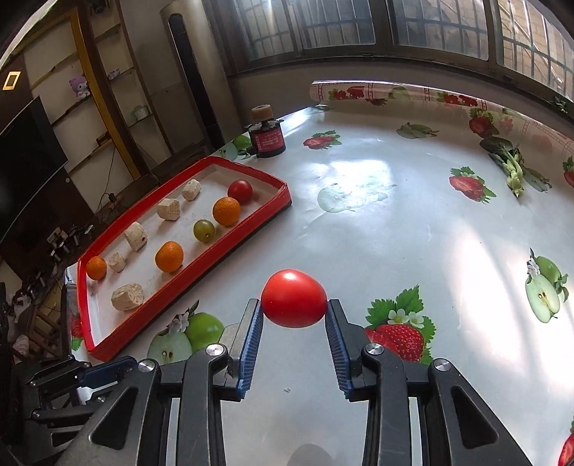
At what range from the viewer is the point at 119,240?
312 millimetres

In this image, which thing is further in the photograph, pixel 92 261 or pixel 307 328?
pixel 92 261

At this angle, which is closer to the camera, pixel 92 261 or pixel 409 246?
pixel 409 246

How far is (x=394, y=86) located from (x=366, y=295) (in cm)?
44.5

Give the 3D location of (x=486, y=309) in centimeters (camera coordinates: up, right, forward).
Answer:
(-6.2, 17.0, 13.6)

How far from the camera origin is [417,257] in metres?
0.193

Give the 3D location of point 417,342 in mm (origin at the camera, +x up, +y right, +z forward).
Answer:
(-80, 97, 140)

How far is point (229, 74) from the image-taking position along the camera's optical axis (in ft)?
5.584

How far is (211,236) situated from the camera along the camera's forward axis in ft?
0.856

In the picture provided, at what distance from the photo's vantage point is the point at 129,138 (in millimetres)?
1523

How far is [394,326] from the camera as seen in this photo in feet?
0.508

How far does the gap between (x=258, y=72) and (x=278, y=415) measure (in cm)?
204.5

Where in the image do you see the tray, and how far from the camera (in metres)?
(180, 284), 0.205 metres

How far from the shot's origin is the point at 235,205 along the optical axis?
268 millimetres

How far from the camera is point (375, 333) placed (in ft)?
0.510

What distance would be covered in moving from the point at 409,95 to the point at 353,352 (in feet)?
1.619

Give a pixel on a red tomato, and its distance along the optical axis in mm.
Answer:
(294, 297), 109 mm

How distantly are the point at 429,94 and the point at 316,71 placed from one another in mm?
1233

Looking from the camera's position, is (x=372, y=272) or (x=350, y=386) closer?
(x=350, y=386)
